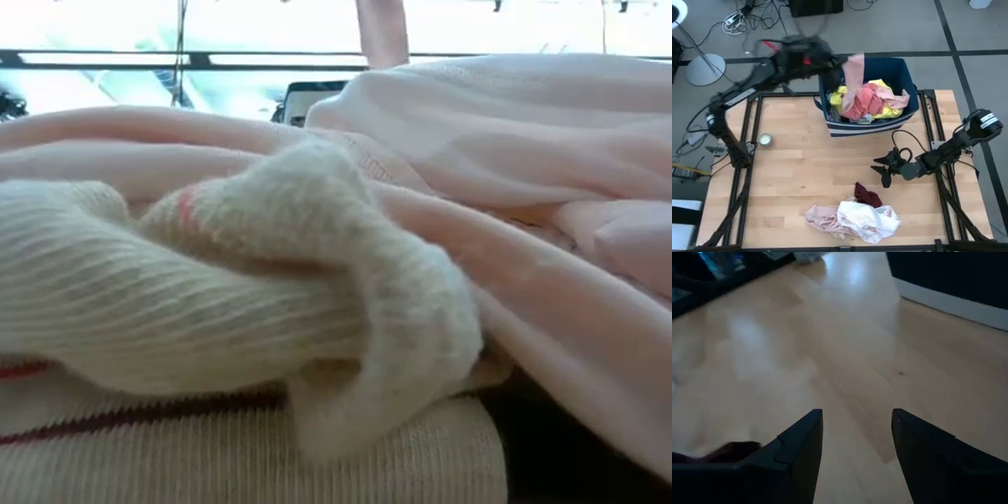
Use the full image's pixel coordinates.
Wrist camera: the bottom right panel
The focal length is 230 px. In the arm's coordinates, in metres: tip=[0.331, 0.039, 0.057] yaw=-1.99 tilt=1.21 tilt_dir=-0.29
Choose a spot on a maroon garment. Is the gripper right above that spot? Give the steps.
Maroon garment: pixel (714, 453)
Spot straight below the gripper: (880, 472)
Error right in the image: about -0.124 m
Error up in the image: about 0.023 m
Image right, in the arm's axes = (cos(yaw), sin(yaw)) = (cos(-1.99), sin(-1.99)) = (-0.407, -0.913)
Image up, in the arm's axes = (-sin(yaw), cos(yaw)) = (0.913, -0.407)
Move = error right * image right + error up * image up = -0.124 * (-0.407, -0.913) + 0.023 * (0.913, -0.407) = (0.071, 0.104) m
Target = tip + move = (0.331, 0.039) + (0.071, 0.104) = (0.402, 0.143) m
Distance to move = sqrt(0.071^2 + 0.104^2) = 0.126 m
Lined up (within 0.02 m)? 0.126 >= 0.02, so no
